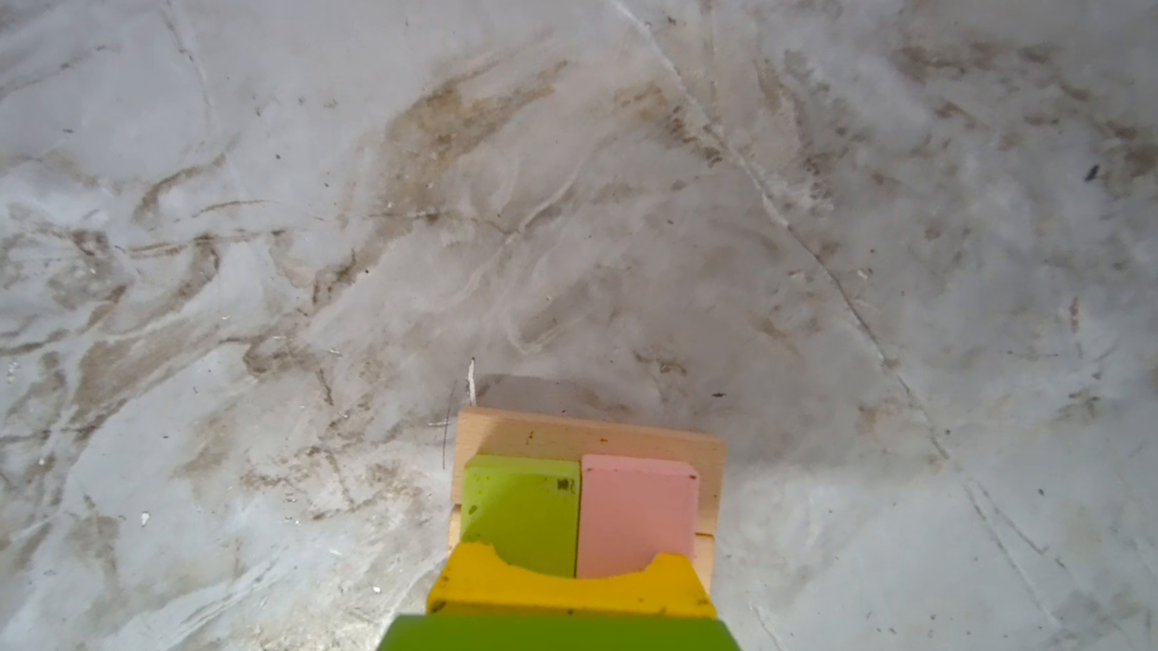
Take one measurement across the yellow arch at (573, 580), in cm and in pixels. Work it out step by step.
Physical span ~ 5.6 cm
Endpoints: (440, 578), (700, 583)
Apparent span = sqrt((700 - 440)**2 + (583 - 578)**2) = 260 px
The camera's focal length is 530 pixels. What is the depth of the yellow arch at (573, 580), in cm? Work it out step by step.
Depth = focal length * physical span / apparent span = 530 * 5.6 / 260 = 11.4 cm
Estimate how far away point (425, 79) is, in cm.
15.5
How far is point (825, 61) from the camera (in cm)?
15.1
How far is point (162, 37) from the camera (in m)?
0.16
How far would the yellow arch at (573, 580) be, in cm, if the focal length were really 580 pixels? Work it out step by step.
Depth = focal length * physical span / apparent span = 580 * 5.6 / 260 = 12.5 cm
